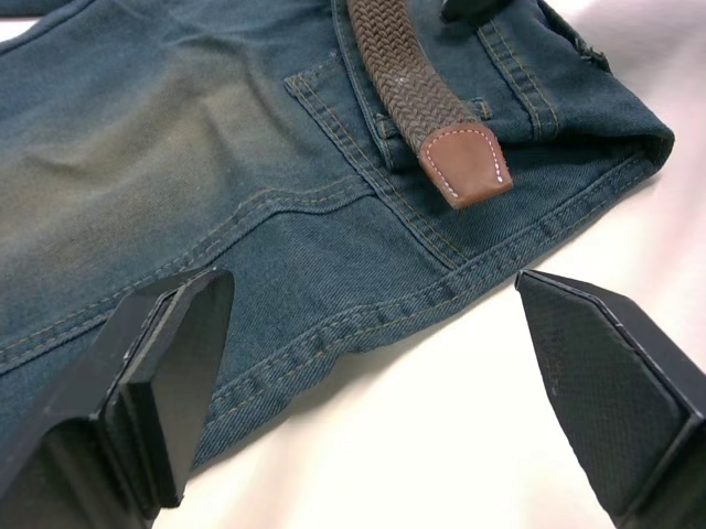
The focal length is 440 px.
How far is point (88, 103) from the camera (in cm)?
25.5
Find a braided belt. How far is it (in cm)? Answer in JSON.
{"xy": [457, 149], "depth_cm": 18.1}
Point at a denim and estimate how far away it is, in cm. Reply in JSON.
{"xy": [182, 135], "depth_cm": 23.4}
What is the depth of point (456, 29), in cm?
23.8
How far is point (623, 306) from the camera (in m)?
0.075
